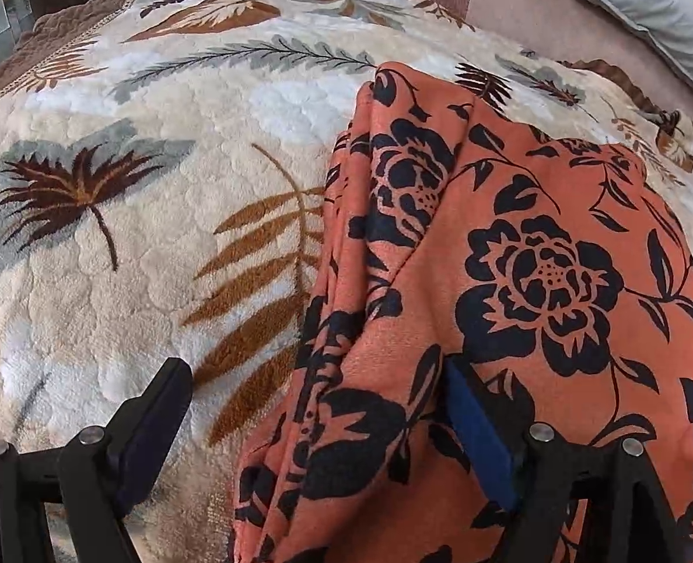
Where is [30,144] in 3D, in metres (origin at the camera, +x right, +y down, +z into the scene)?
(-0.214, -0.093, 0.158)

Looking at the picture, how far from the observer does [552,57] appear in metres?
0.441

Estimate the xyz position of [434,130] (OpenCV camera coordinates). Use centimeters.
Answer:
(4.0, -6.6, 14.5)

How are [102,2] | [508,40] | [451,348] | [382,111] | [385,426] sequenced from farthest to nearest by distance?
[508,40] > [102,2] > [382,111] > [451,348] > [385,426]

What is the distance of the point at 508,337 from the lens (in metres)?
0.109

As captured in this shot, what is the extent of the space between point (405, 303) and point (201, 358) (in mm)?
75

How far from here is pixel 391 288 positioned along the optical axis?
0.356ft

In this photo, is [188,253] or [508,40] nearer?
[188,253]

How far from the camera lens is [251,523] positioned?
0.265 feet

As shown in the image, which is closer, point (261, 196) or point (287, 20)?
point (261, 196)

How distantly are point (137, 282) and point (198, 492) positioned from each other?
8.7 cm

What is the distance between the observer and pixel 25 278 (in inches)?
4.56

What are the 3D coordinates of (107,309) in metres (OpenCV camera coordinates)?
(-0.096, 0.012, 0.121)

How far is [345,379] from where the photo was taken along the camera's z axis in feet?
0.314

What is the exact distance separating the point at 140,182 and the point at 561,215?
0.673 feet

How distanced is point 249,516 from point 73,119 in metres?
0.263

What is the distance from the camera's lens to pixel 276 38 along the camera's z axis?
269 mm

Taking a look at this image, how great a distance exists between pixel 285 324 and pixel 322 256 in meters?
0.034

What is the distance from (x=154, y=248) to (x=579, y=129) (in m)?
0.411

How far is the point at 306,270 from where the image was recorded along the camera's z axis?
0.151 meters

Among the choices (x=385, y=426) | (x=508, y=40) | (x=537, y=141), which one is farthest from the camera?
(x=508, y=40)

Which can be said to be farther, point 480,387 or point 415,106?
point 415,106

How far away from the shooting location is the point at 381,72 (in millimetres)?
155
